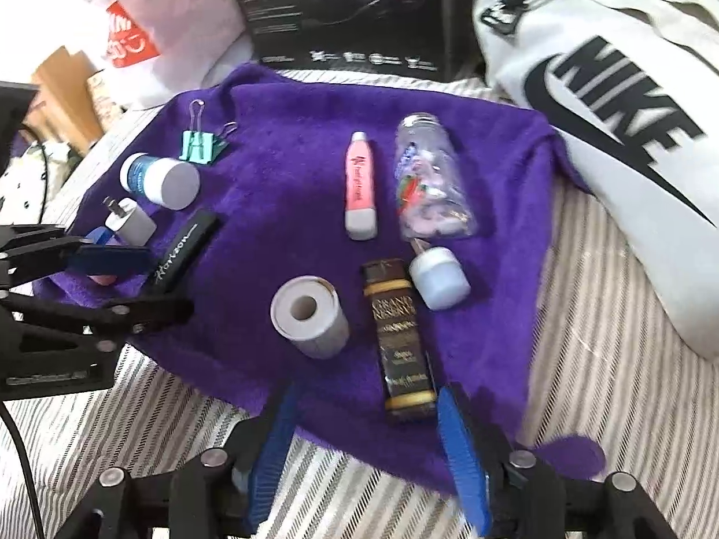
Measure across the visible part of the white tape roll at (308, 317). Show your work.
True size ≈ 2.9 cm
Edge pixels: (277, 330), (340, 308)
Size in the image = √((340 − 277)² + (330 − 308)²) = 67 px
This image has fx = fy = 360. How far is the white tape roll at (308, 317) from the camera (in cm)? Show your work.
Distance = focal length × true size / size in the image = 360 × 2.9 / 67 = 15.6 cm
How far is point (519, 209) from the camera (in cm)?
16.9
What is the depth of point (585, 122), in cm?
15.3
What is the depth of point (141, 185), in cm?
21.9
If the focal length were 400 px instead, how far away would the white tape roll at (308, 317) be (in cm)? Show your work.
Distance = focal length × true size / size in the image = 400 × 2.9 / 67 = 17.3 cm
